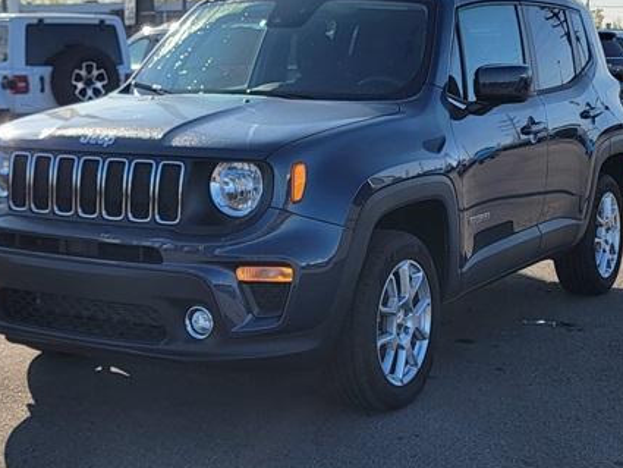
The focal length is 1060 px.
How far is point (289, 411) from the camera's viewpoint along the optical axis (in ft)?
15.5

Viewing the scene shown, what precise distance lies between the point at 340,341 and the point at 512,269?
1.70 meters

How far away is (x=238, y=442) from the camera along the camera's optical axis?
436 cm

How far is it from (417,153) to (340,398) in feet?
3.69

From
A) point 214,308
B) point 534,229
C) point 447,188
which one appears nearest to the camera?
point 214,308

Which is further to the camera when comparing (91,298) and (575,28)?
(575,28)

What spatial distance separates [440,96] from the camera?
5060 millimetres

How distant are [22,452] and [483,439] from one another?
1864 millimetres

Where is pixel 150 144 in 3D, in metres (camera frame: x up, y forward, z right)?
(0.36, 4.23, -0.64)

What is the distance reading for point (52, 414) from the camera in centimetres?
466

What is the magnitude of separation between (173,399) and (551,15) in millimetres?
3407

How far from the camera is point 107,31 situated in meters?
14.6

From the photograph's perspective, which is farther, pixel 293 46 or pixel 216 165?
pixel 293 46

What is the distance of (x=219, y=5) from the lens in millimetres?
6024

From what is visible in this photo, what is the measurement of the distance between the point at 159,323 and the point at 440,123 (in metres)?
1.70

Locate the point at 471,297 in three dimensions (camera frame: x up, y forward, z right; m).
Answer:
(-0.42, 7.06, 1.05)

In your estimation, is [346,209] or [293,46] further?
[293,46]

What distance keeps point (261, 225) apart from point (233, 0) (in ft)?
7.53

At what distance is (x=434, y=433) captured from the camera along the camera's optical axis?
4491mm

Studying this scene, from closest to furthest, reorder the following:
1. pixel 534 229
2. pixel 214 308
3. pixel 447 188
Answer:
1. pixel 214 308
2. pixel 447 188
3. pixel 534 229

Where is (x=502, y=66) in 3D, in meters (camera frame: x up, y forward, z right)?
(0.82, 5.20, 0.93)

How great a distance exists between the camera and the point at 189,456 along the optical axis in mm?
4199

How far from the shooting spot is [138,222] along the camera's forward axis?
417cm
